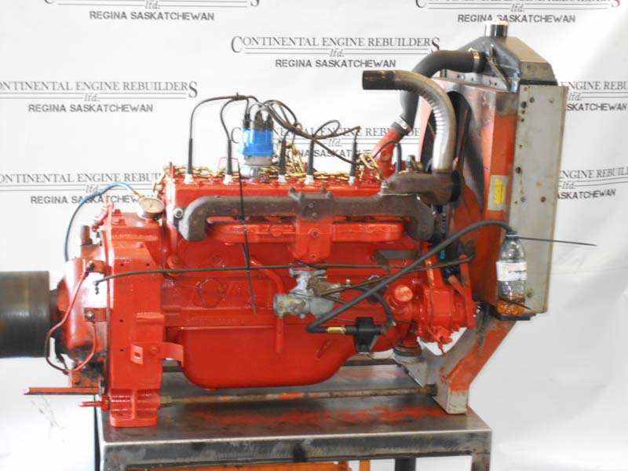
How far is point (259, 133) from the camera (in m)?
2.823
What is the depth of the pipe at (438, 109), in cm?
274.4
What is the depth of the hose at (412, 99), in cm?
292.2
